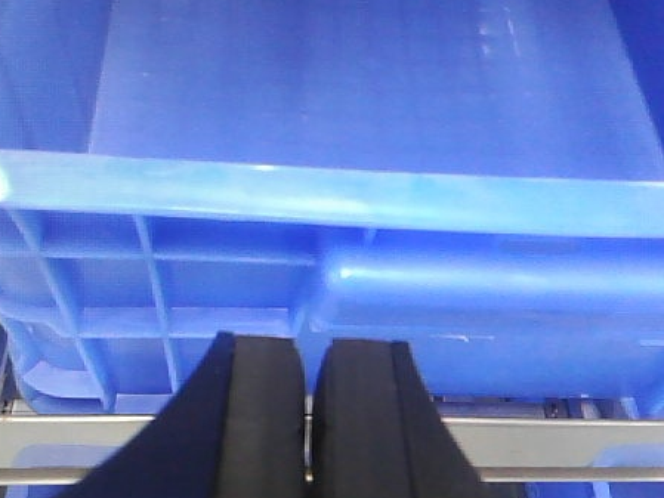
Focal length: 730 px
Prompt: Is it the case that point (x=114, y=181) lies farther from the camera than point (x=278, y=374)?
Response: Yes.

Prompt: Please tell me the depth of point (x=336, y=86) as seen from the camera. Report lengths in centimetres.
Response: 40.5

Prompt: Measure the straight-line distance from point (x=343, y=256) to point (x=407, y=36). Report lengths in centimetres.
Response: 28.7

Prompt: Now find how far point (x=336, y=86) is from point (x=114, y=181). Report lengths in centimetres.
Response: 26.0

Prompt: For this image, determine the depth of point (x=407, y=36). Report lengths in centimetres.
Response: 43.4

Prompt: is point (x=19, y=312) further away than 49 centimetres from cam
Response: No.

